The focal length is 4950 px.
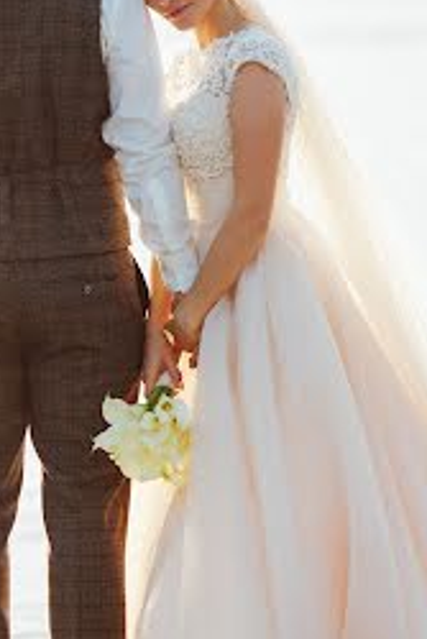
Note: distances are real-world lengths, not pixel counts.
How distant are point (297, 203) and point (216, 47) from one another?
451 mm

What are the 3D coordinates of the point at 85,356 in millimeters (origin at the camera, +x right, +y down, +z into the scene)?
(-200, 58, 7746)

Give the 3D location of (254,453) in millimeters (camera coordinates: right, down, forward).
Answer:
(65, 214, 7886)

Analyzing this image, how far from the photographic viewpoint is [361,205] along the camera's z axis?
27.0ft

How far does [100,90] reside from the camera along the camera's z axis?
7580 millimetres

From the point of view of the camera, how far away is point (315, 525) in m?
7.89

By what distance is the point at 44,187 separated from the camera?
7628 millimetres

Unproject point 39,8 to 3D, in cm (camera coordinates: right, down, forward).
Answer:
(-27, -47, 754)

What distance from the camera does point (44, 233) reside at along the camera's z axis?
762cm

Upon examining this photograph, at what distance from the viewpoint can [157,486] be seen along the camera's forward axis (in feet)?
26.6

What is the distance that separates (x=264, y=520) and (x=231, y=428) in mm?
187

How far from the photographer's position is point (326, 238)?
26.9 ft

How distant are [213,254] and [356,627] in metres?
0.63

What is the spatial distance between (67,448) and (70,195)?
423 mm

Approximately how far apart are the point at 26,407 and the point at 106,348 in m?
0.23

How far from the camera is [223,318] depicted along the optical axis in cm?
797

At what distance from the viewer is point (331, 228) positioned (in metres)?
8.24

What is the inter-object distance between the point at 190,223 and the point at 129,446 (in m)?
0.62
